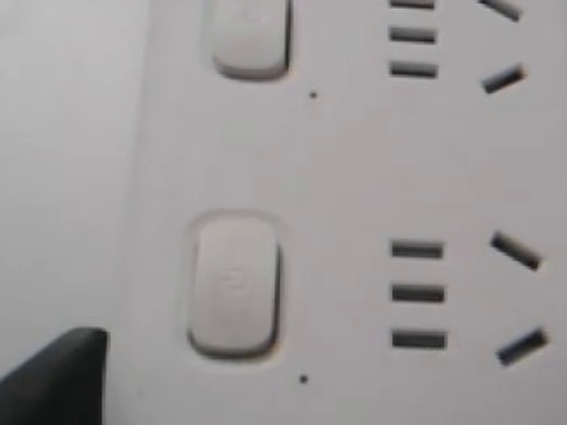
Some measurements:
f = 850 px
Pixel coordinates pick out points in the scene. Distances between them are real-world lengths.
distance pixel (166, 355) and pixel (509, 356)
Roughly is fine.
around 4 cm

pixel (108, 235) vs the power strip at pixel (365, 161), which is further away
pixel (108, 235)

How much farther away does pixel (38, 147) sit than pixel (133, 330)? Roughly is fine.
around 4 cm

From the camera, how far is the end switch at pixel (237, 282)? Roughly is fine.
around 11 cm

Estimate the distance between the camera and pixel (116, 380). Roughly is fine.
around 11 cm

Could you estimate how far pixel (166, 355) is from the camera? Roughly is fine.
around 11 cm

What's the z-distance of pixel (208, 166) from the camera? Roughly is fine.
around 12 cm

